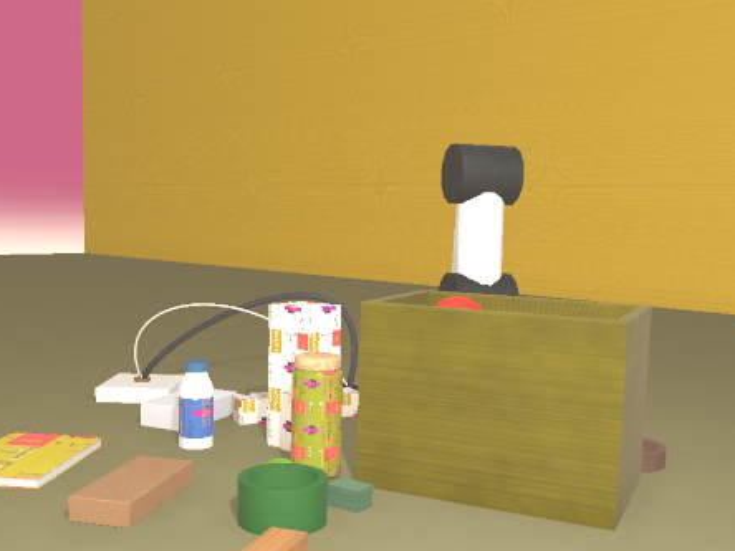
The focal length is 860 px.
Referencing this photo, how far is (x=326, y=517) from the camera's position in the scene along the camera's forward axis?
0.883 metres

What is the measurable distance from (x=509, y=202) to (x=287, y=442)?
532 mm

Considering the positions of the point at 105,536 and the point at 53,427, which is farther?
the point at 53,427

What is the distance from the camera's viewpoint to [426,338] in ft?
3.159

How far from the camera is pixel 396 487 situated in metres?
0.988

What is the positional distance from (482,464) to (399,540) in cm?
14.9

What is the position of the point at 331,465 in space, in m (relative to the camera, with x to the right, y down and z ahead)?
(-0.043, 0.229, 1.020)

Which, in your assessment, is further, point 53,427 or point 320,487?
point 53,427

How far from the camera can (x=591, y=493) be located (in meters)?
0.893

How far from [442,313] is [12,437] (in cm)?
60.9

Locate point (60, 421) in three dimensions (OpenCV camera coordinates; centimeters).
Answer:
(-46.0, 21.8, 127.2)

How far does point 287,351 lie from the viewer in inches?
44.90

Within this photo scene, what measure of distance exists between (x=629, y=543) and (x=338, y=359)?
0.382 m

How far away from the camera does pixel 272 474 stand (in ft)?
3.013

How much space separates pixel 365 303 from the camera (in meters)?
0.993

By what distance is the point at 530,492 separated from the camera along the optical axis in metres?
0.921

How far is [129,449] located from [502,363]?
52.6 centimetres

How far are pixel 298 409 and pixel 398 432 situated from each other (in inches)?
4.86

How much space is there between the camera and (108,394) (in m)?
1.396

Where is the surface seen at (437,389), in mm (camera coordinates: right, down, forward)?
(79, 129, 960)

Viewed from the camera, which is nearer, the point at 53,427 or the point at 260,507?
the point at 260,507
